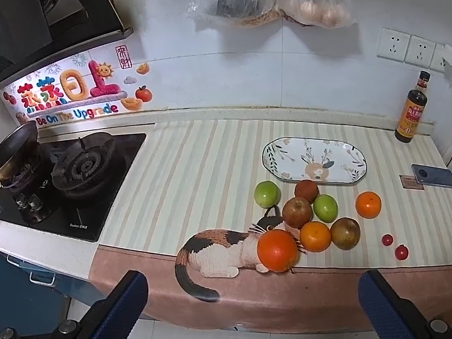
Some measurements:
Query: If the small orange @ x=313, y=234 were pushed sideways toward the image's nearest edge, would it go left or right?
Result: right
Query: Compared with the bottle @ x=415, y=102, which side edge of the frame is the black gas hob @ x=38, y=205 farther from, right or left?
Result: right
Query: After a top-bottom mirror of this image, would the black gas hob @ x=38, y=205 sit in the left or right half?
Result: left
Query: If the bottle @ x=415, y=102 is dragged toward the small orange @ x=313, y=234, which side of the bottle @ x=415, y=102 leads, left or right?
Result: left
